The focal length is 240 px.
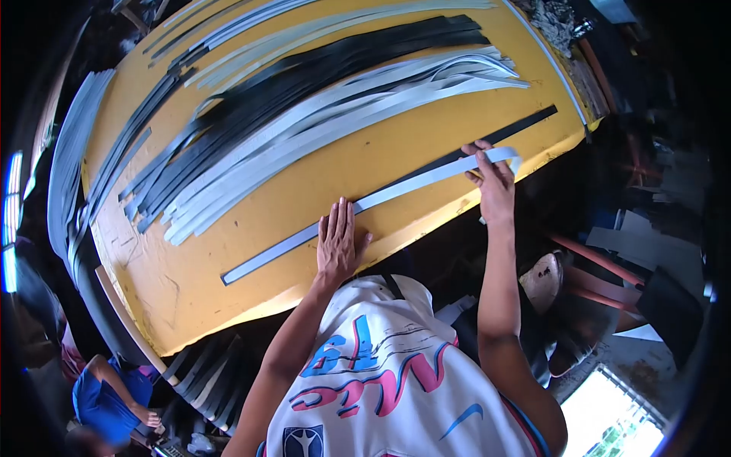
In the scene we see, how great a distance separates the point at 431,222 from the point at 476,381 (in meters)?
0.412

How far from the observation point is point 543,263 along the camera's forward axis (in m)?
0.934

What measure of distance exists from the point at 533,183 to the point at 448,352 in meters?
1.527

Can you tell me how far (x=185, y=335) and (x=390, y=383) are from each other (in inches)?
25.72

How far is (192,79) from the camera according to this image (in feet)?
1.345

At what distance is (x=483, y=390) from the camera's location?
19.8cm

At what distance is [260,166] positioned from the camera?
472mm

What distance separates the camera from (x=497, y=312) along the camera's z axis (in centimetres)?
34.8

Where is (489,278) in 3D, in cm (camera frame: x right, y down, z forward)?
(23.2, 6.7, 37.4)

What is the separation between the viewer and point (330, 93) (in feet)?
1.482

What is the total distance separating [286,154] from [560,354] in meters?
1.518

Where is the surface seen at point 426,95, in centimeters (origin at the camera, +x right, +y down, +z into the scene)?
(15.3, -34.5, 45.9)

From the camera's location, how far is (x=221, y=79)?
42.7 centimetres

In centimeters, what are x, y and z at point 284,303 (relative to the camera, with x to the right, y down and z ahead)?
(-19.3, 15.5, 55.3)

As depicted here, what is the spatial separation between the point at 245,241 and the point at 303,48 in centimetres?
51.1

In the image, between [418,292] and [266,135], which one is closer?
[266,135]

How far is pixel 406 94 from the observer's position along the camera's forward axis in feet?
1.486

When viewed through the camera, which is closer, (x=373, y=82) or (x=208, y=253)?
(x=373, y=82)

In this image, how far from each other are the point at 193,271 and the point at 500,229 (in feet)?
2.310

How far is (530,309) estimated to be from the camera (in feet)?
2.714
